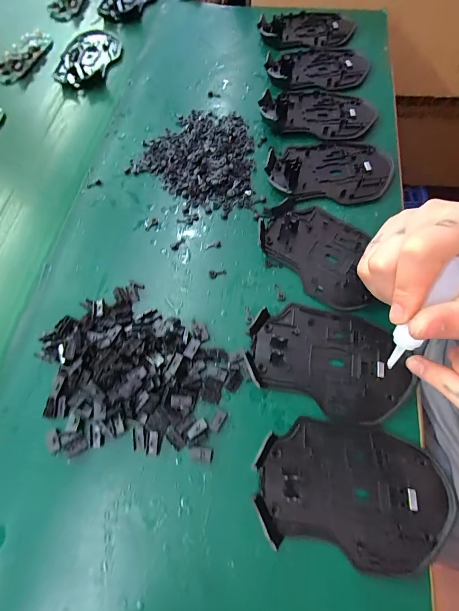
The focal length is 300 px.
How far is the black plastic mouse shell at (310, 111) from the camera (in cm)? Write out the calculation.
Edges: (257, 103), (376, 120)
Real size ≈ 12.3 cm
Size in pixels = √((376 − 257)² + (120 − 103)²) = 120 px
Distance = focal length × real size / size in pixels = 300 × 12.3 / 120 = 30.8 cm
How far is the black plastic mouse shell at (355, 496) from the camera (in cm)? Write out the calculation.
Edges: (253, 500), (457, 500)
Real size ≈ 12.2 cm
Size in pixels = 457 − 253 = 204 px
Distance = focal length × real size / size in pixels = 300 × 12.2 / 204 = 17.9 cm
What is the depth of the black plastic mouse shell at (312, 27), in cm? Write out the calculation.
Edges: (258, 30), (355, 26)
Real size ≈ 12.0 cm
Size in pixels = √((355 − 258)² + (30 − 26)²) = 97 px
Distance = focal length × real size / size in pixels = 300 × 12.0 / 97 = 37.1 cm
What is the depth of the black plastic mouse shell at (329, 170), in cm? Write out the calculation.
Edges: (267, 177), (394, 170)
Real size ≈ 11.7 cm
Size in pixels = √((394 − 267)² + (177 − 170)²) = 127 px
Distance = focal length × real size / size in pixels = 300 × 11.7 / 127 = 27.6 cm
